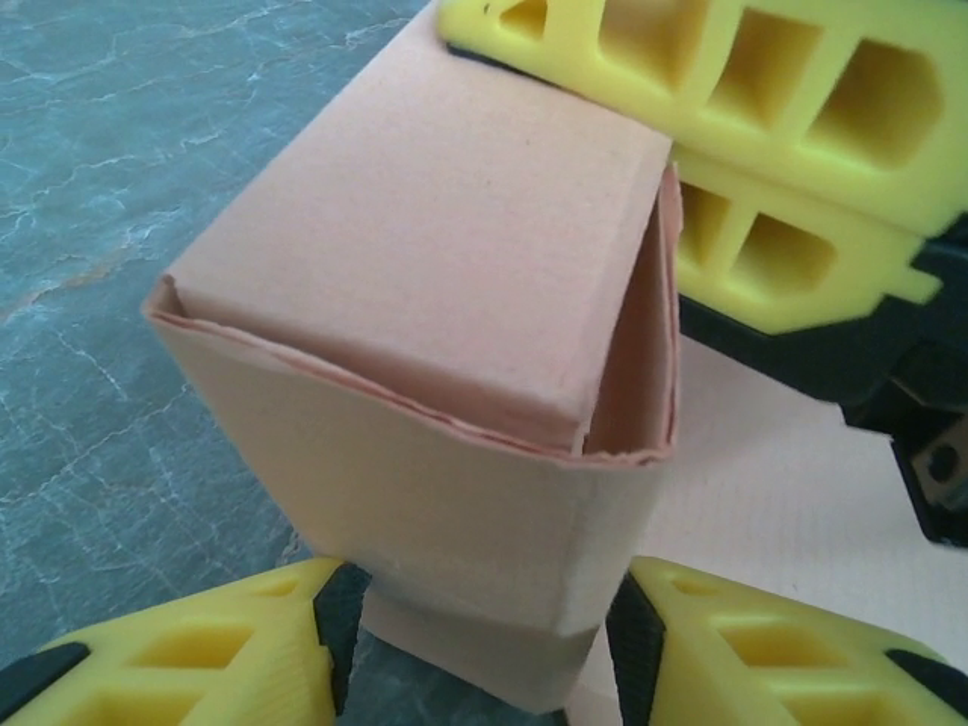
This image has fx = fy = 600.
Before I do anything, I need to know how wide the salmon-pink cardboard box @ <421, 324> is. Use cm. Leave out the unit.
4.4
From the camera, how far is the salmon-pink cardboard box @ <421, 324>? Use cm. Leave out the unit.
4.7
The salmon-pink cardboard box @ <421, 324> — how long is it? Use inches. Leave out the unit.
2.8
